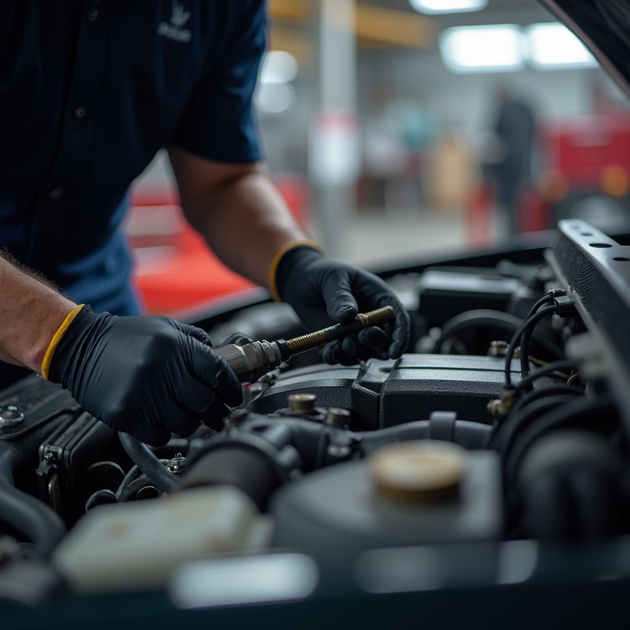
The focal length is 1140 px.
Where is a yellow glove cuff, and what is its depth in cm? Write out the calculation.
Pixel: (58, 339)
Endpoints: (40, 373), (77, 304)
Apparent size = √((77 - 40)² + (373 - 304)²) = 78 px
Real size ≈ 7.8 cm
Depth = focal length · real size / apparent size = 1140 · 7.8 / 78 = 114.0 cm
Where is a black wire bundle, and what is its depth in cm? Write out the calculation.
Pixel: (522, 332)
Endpoints: (505, 384), (547, 295)
Apparent size = √((547 - 505)² + (384 - 295)²) = 98 px
Real size ≈ 9.2 cm
Depth = focal length · real size / apparent size = 1140 · 9.2 / 98 = 107.0 cm
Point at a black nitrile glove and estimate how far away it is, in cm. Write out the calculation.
Pixel: (143, 373)
Endpoints: (55, 350), (240, 400)
Apparent size = √((240 - 55)² + (400 - 350)²) = 192 px
Real size ≈ 18.1 cm
Depth = focal length · real size / apparent size = 1140 · 18.1 / 192 = 107.5 cm
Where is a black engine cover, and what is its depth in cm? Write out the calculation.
Pixel: (395, 388)
Endpoints: (251, 403), (516, 376)
Apparent size = √((516 - 251)² + (403 - 376)²) = 266 px
Real size ≈ 26.1 cm
Depth = focal length · real size / apparent size = 1140 · 26.1 / 266 = 111.9 cm
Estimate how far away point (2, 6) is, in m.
1.339
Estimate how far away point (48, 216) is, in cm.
150.4
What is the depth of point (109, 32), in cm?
144.6
